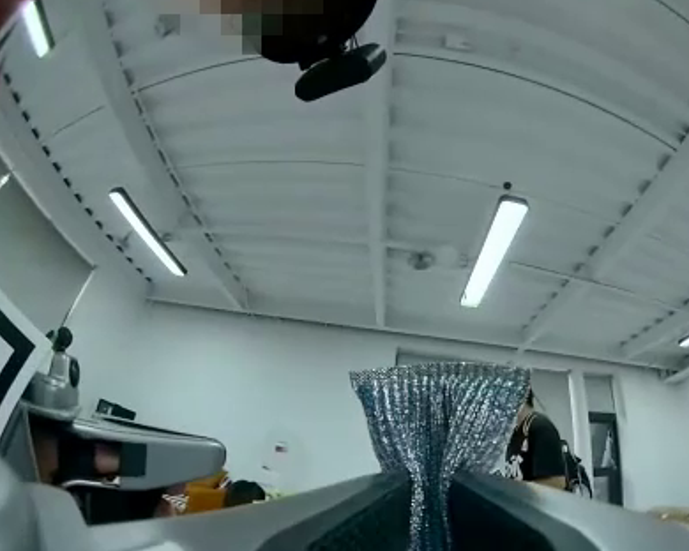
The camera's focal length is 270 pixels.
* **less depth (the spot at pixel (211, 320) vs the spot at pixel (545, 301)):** the spot at pixel (545, 301)
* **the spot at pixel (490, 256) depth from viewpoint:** 169 centimeters
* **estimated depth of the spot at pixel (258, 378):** 316 centimeters
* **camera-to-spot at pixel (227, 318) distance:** 373 centimeters
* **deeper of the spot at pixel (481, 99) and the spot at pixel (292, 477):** the spot at pixel (292, 477)
